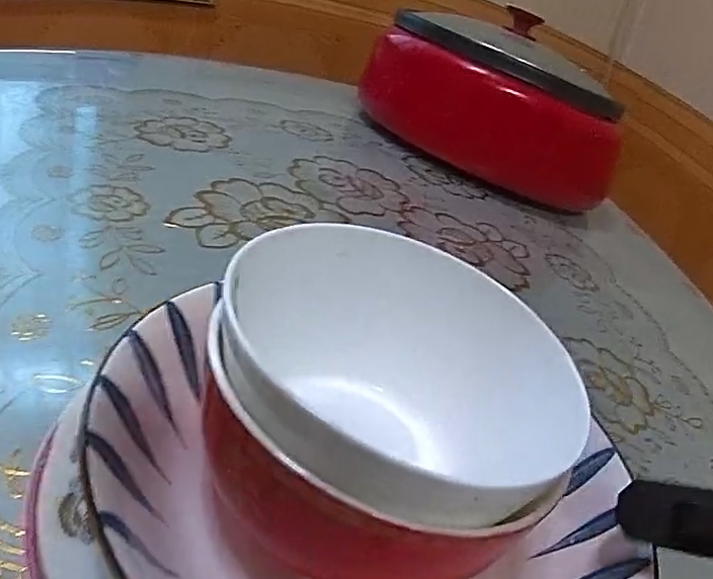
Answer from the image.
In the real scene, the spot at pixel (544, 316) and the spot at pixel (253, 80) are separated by 19.0 inches, point to point.
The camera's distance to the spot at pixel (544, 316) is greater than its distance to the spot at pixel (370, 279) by 9.9 inches.
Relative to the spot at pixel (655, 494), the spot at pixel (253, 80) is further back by 23.4 inches.
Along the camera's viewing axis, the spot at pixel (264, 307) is 7.0 inches out.
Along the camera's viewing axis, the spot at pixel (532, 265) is 20.7 inches out.
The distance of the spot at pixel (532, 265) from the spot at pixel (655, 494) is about 15.0 inches.
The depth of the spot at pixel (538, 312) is 18.0 inches.
